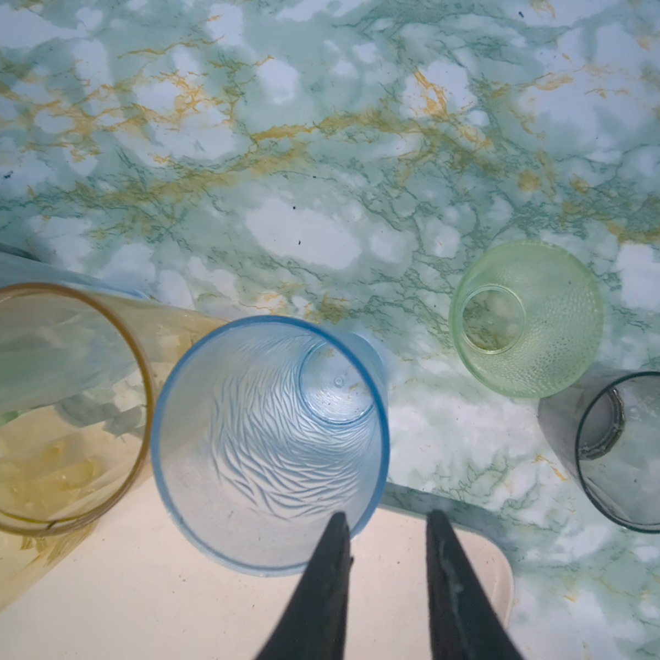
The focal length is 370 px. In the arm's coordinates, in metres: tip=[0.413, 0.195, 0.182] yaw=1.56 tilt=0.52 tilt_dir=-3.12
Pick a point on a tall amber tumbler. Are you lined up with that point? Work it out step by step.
Tall amber tumbler: at (43, 468)
Going straight down, the gripper lands at: (383, 411)
Error right in the image ≈ -0.141 m
Error up in the image ≈ -0.004 m
Image right, in the arm's axes = (cos(yaw), sin(yaw)) = (cos(1.56), sin(1.56)) = (0.011, 1.000)
Image up, in the arm's axes = (-sin(yaw), cos(yaw)) = (-1.000, 0.011)
Move = error right × image right + error up × image up = -0.141 × (0.011, 1.000) + (-0.004) × (-1.000, 0.011) = (0.002, -0.141) m
New position = tip + move = (0.413, 0.195) + (0.002, -0.141) = (0.415, 0.054) m
Length of the move = √(0.002² + (-0.141)²) = 0.141 m
Lined up (within 0.02 m)? 0.141 ≥ 0.02, so no
